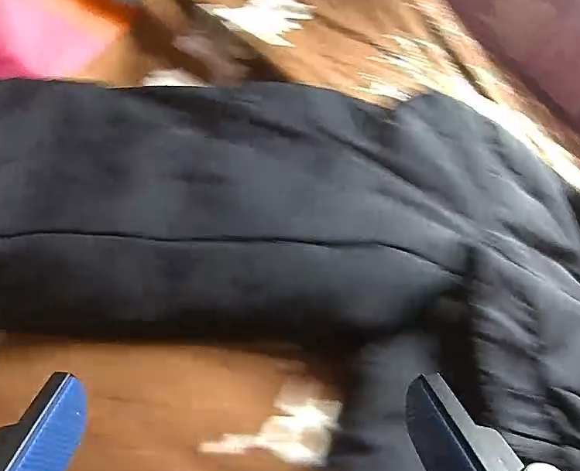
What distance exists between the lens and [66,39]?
0.304m

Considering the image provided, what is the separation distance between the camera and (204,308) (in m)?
0.183

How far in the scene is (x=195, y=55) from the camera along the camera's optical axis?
0.359m

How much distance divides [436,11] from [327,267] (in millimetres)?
688

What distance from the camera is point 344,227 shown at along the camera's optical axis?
0.219 meters

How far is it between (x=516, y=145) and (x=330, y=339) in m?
0.269

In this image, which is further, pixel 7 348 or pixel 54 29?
pixel 54 29

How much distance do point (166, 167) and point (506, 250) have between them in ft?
0.656

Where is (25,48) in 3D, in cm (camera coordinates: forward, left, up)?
(27.6, 18.1, 13.4)

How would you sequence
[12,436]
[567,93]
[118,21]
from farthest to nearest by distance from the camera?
[567,93]
[118,21]
[12,436]

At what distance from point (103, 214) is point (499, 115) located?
0.501 metres

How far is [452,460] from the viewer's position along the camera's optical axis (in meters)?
0.086

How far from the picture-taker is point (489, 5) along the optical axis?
0.969m

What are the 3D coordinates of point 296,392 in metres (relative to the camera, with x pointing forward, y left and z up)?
(0.175, -0.003, -0.060)

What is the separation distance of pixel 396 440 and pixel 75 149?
19.5cm

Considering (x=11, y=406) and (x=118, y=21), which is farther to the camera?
(x=118, y=21)

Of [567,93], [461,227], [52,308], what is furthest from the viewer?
[567,93]

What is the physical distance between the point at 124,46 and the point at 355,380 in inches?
11.88

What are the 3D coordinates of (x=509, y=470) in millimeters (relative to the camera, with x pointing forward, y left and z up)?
(74, -42, -43)

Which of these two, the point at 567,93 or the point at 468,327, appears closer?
the point at 468,327

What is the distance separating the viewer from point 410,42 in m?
0.642

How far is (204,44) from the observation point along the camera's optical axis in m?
0.364

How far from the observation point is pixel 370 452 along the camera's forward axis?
0.157 meters
